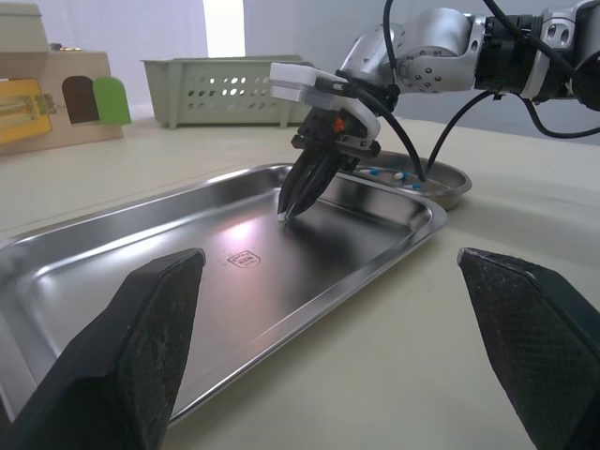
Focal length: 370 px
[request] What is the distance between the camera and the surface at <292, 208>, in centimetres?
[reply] 32.3 cm
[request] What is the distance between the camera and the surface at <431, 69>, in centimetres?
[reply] 30.0 cm
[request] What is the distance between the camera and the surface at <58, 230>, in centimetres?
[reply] 25.7 cm
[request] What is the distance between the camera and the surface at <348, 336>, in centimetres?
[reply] 20.0 cm
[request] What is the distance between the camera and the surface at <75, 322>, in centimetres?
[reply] 20.5 cm
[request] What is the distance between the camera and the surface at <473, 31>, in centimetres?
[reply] 28.0 cm
